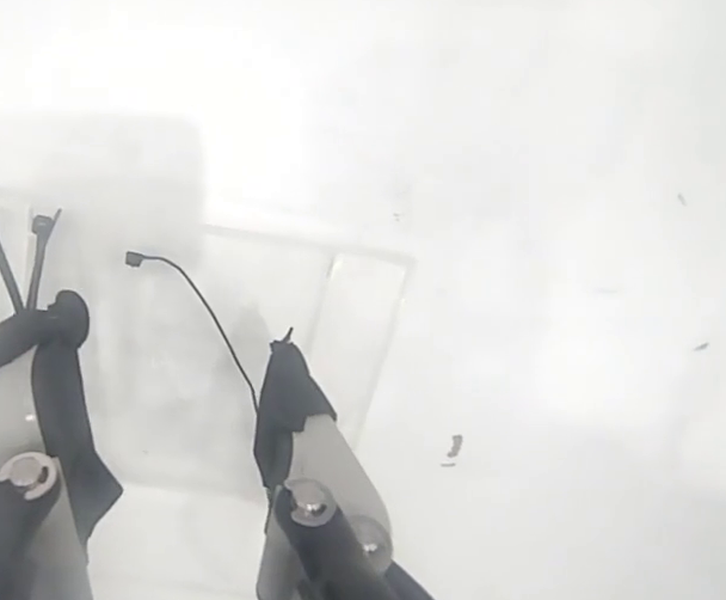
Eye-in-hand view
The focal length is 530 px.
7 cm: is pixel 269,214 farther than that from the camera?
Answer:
Yes
